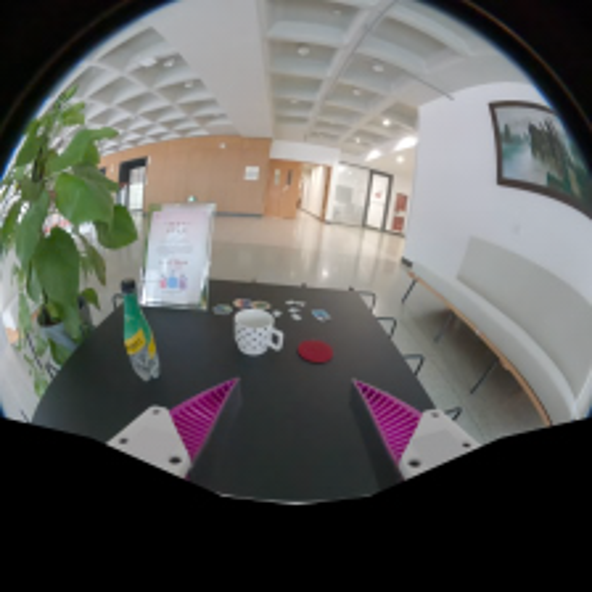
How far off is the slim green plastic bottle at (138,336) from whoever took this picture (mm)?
Estimated at 334 millimeters.
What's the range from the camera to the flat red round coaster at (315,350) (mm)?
It's 573 millimeters away.
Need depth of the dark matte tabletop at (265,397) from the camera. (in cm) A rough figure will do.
It's roughly 41 centimeters from the lens.
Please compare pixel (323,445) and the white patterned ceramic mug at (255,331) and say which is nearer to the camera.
The nearer one is pixel (323,445).
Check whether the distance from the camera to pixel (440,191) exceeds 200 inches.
no
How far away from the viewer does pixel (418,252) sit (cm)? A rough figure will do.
I'd estimate 314 centimeters.
